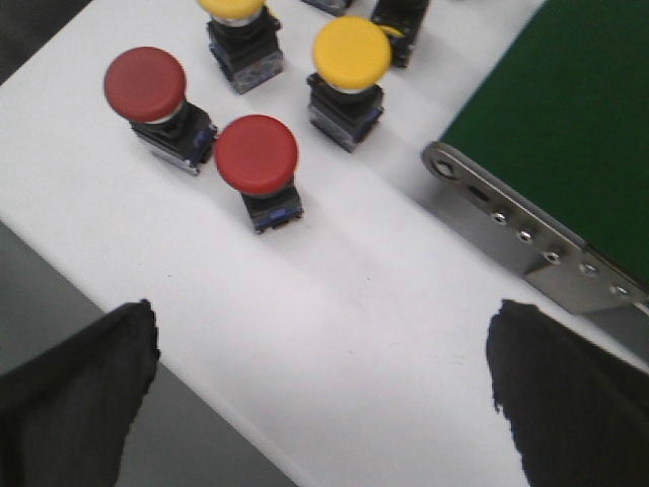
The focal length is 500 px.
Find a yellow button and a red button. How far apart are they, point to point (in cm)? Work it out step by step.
Yellow button: at (352, 51), depth: about 23.7 cm
Red button: at (145, 81), depth: about 23.2 cm
Gap in the image plane: about 9.8 cm
Depth gap = 23.7 - 23.2 = 0.5 cm
Total distance = sqrt(gap in the image plane^2 + depth gap^2) = sqrt(9.8^2 + 0.5^2) = 9.8 cm
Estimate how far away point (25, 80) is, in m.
0.31
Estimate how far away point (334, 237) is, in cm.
28.9
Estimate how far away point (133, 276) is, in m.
0.28
